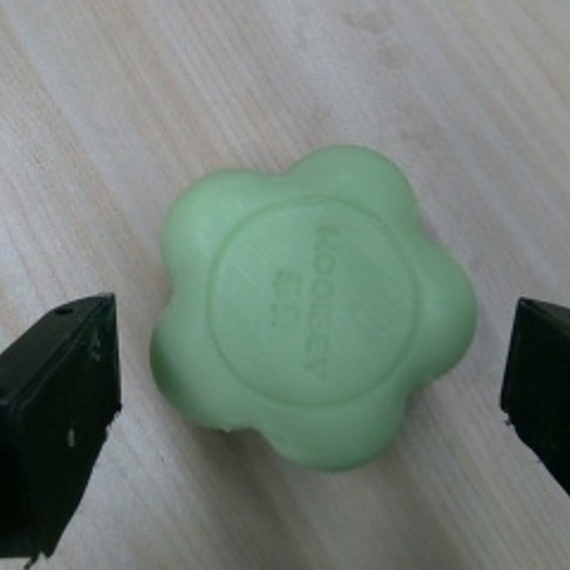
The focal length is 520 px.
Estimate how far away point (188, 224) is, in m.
0.10
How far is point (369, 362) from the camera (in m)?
0.09
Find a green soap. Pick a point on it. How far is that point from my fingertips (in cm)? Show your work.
Where the fingertips would meet: at (300, 324), depth ≈ 11.2 cm
Green soap: at (319, 317), depth ≈ 9.3 cm
Ahead = object depth - fingertip depth = 9.3 - 11.2 = -1.9 cm
Right of the fingertips ≈ 0.2 cm
Down from the fingertips ≈ -0.3 cm
Total distance = √(ahead² + right² + down²) = √((-1.9)² + 0.2² + (-0.3)²) = 1.9 cm
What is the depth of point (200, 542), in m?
0.13
